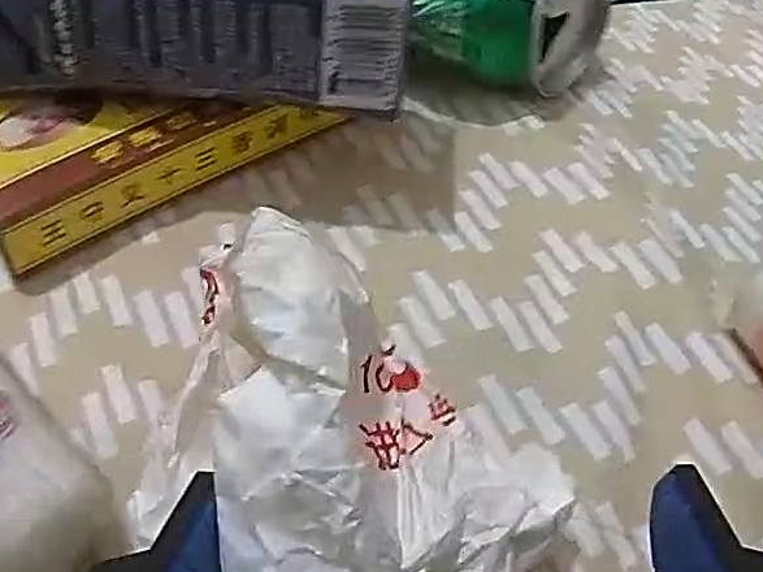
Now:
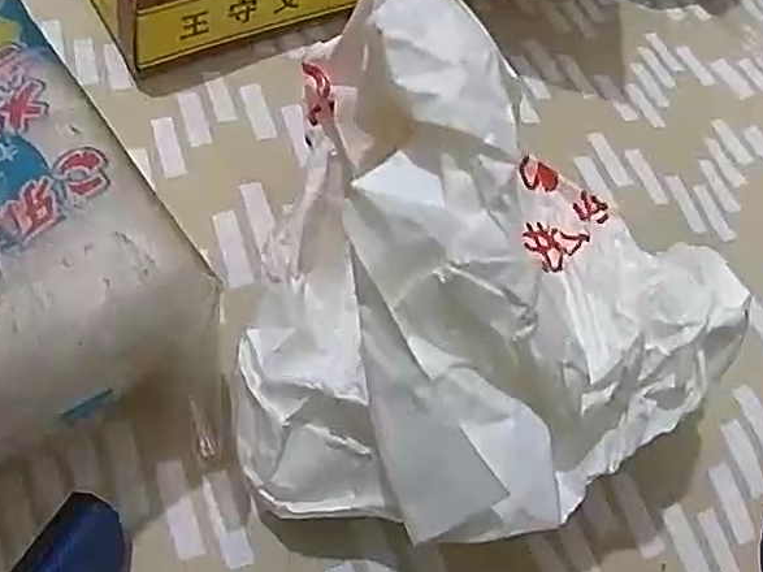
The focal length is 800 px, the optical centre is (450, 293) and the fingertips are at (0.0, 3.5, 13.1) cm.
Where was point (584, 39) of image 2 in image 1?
[417, 174]
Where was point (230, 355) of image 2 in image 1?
[125, 528]
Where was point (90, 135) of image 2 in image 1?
out of view
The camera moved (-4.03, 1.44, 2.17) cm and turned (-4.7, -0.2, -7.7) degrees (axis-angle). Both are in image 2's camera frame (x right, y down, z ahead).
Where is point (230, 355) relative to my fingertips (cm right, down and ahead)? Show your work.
Match in image 1: (125, 528)
Lens distortion: too large to triangulate
Depth ≈ 13.5 cm
Right of the camera = (x − centre x) × depth / focal length = (230 − 450) × 13.5 / 800 = -3.7 cm
Down from the camera = (y − centre y) × depth / focal length = (355 − 293) × 13.5 / 800 = 1.0 cm
Offset = (right, down, depth) − fingertips = (-3.7, 1.0, 13.5) − (0.0, 3.5, 13.1) = (-3.7, -2.5, 0.4) cm
Is that point where the fingertips would close? no
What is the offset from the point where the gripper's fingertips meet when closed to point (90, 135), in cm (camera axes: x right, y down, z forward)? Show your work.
Match in image 1: out of view, so can't triangulate
Depth ≈ 11.1 cm
Right of the camera ≈ -5.5 cm
Down from the camera ≈ -2.4 cm
Offset = (right, down, depth) − fingertips = (-5.5, -2.4, 11.1) − (0.0, 3.5, 13.1) = (-5.5, -5.9, -2.0) cm
Is that point where the fingertips would close? no
